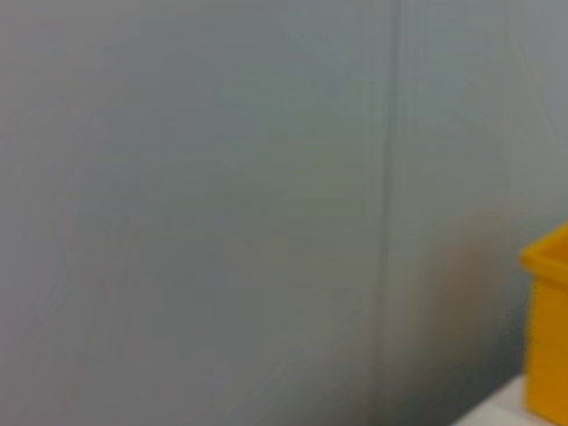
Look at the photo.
[INFO] the spot at pixel x=364, y=83 camera range: 39 cm
[INFO] front-most of the spot at pixel x=176, y=5, the spot at pixel x=447, y=252: The spot at pixel x=176, y=5
[INFO] farther object (the spot at pixel x=46, y=298 | the spot at pixel x=344, y=287): The spot at pixel x=344, y=287
[INFO] estimated depth of the spot at pixel x=280, y=141: 36 cm
[INFO] range to the spot at pixel x=186, y=162: 32 cm
